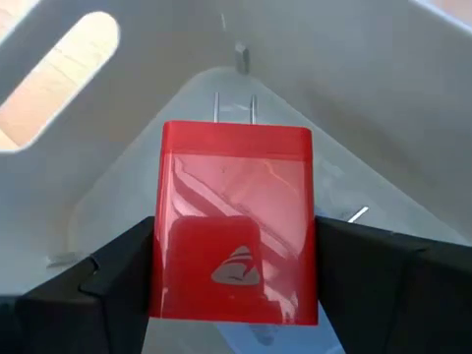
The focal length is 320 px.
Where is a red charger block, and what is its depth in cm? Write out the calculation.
Position in the image: (235, 236)
Endpoints: (233, 320), (242, 124)
Apparent size = sqrt((242 - 233)^2 + (320 - 124)^2) = 196 px
Actual size ≈ 5.4 cm
Depth = focal length * actual size / apparent size = 320 * 5.4 / 196 = 8.8 cm
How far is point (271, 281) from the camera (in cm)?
8.3
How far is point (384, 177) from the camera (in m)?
0.14
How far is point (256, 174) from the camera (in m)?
0.09
